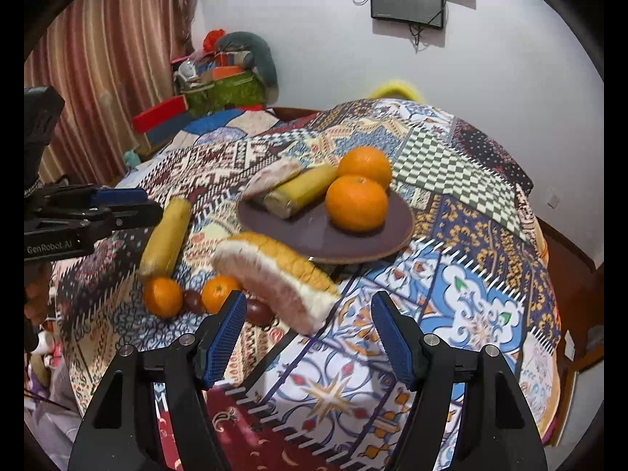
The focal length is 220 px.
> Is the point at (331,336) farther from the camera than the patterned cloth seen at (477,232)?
no
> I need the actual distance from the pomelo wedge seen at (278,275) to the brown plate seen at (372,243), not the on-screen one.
It's about 4.0 inches.
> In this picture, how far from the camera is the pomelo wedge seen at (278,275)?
Roughly 5.8 inches.
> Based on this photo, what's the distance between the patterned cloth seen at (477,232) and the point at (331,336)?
Close to 8.9 inches.
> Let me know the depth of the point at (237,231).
Depth: 9.1 inches.
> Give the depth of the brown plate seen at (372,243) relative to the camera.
I'd say 8.0 inches.
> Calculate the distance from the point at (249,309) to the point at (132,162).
It's about 65.0 inches.
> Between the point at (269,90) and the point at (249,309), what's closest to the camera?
the point at (249,309)
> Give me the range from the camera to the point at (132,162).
45.1 inches, roughly.
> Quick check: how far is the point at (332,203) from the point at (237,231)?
That's roughly 4.1 inches.
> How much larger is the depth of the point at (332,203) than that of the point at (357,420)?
Something like 4.0 inches.
